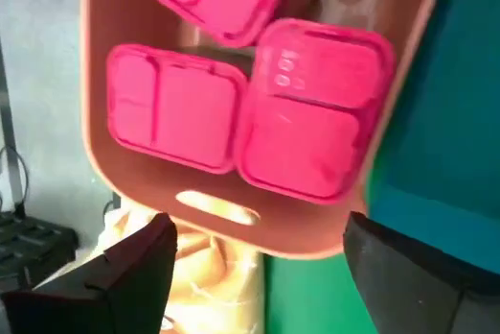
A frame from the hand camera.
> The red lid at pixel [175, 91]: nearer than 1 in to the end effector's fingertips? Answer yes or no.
no
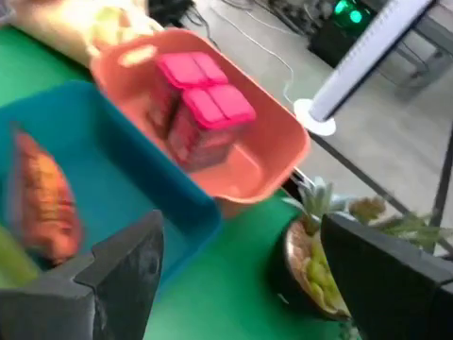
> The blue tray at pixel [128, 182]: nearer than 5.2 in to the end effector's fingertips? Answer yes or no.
no
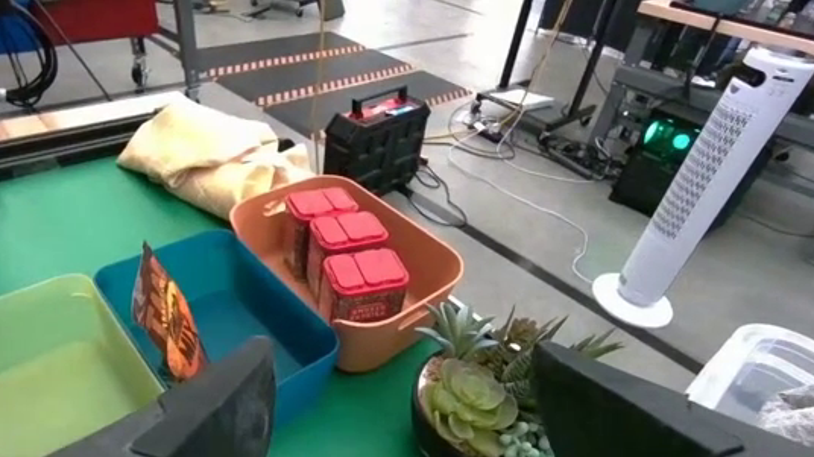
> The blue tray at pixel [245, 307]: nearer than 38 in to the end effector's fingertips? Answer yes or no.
yes
